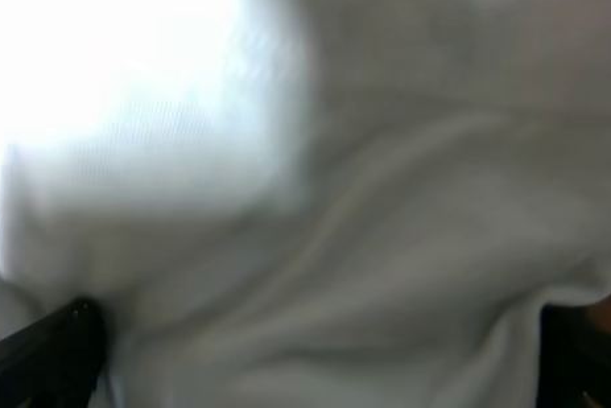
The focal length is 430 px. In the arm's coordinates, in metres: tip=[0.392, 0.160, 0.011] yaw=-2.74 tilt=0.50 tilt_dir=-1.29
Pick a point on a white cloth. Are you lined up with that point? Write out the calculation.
White cloth: at (354, 135)
Where the gripper would land: (298, 322)
Offset right in the picture ≈ 0.011 m
Offset up in the picture ≈ 0.041 m
Picture right, in the arm's axes = (cos(yaw), sin(yaw)) = (cos(-2.74), sin(-2.74)) = (-0.920, -0.391)
Picture up, in the arm's axes = (-sin(yaw), cos(yaw)) = (0.391, -0.920)
Move = offset right × picture right + offset up × picture up = 0.011 × (-0.920, -0.391) + 0.041 × (0.391, -0.920) = (0.006, -0.042) m
Target = tip + move = (0.392, 0.160) + (0.006, -0.042) = (0.398, 0.118) m
Length of the move = √(0.006² + (-0.042)²) = 0.042 m
Lined up (within 0.02 m)? 0.042 ≥ 0.02, so no
